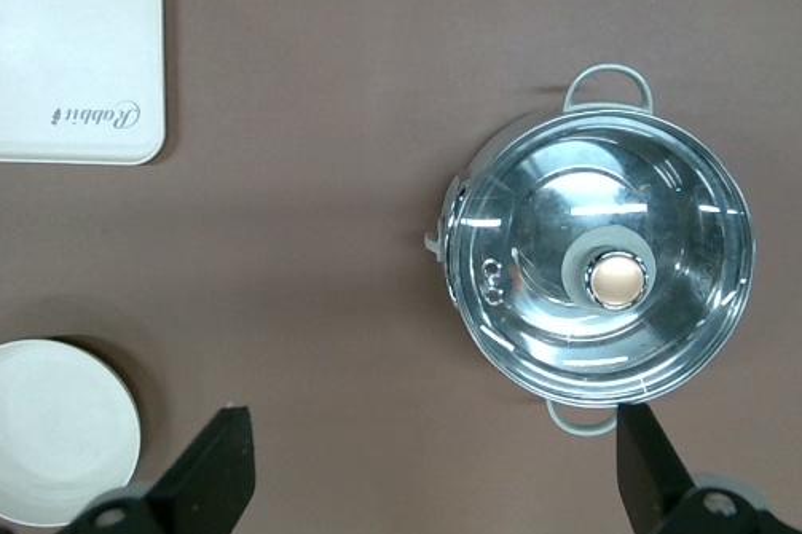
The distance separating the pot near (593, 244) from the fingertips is 31 cm.
